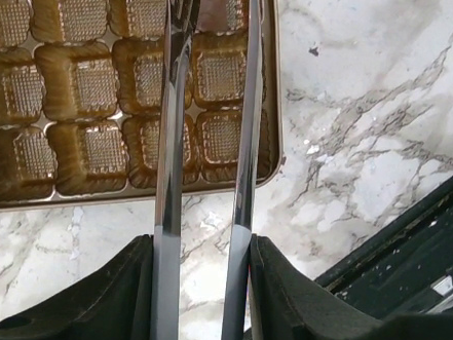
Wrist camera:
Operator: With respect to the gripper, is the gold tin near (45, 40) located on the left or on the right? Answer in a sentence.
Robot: Horizontally, the gold tin near (45, 40) is offset from the gripper to the left.
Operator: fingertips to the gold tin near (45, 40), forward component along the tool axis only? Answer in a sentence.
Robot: Depth-wise, along the approach, the gold tin near (45, 40) lies in front of the fingers by 14.2 cm.
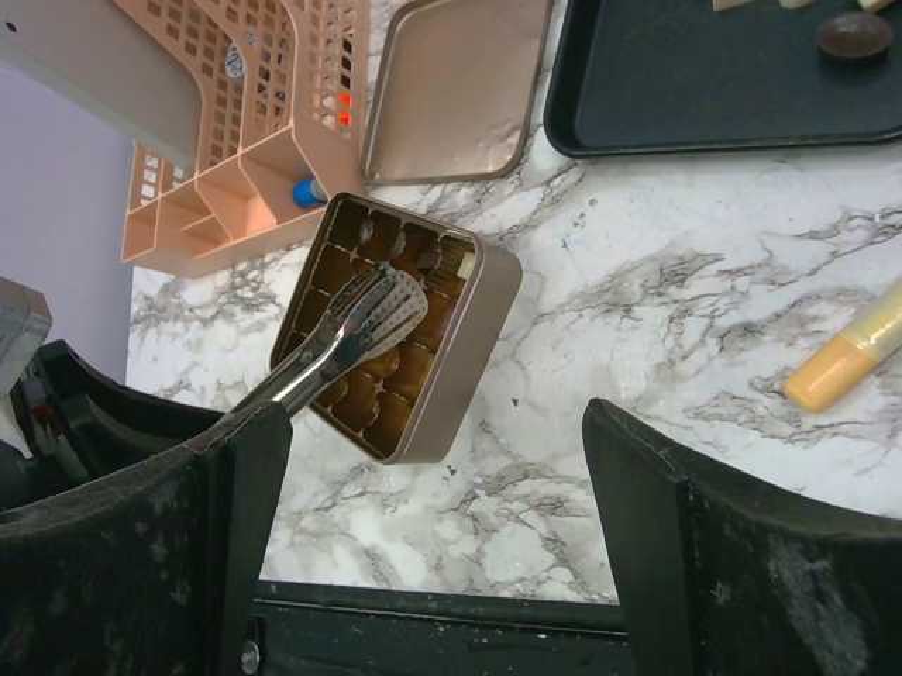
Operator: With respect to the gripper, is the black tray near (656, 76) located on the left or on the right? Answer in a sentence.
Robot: Horizontally, the black tray near (656, 76) is offset from the gripper to the right.
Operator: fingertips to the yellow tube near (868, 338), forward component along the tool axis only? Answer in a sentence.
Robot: Depth-wise, along the approach, the yellow tube near (868, 338) lies in front of the fingers by 9.9 cm.
